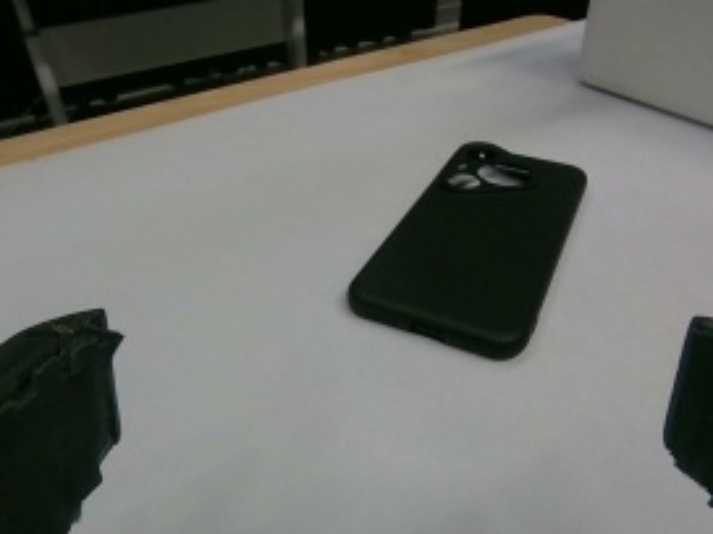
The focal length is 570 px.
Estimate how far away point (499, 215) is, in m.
0.283
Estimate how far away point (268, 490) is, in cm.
18.1
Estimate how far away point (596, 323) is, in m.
0.238
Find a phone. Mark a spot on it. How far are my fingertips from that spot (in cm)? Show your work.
Where the fingertips would meet: pixel (386, 352), depth ≈ 11.4 cm
Phone: pixel (452, 281), depth ≈ 24.5 cm
Forward = object depth − fingertip depth = 24.5 − 11.4 = 13.1 cm
Right of the fingertips ≈ 3.9 cm
Down from the fingertips ≈ -2.2 cm
Straight-line distance = √(forward² + right² + down²) = √(13.1² + 3.9² + (-2.2)²) = 13.8 cm
